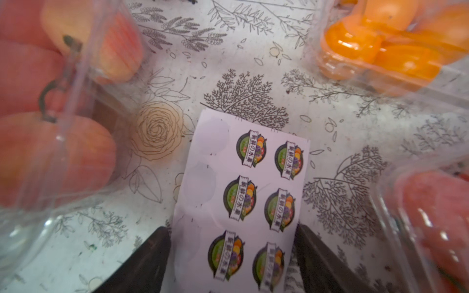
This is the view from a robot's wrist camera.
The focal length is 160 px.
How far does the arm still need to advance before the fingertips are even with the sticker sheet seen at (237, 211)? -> 0.011 metres.
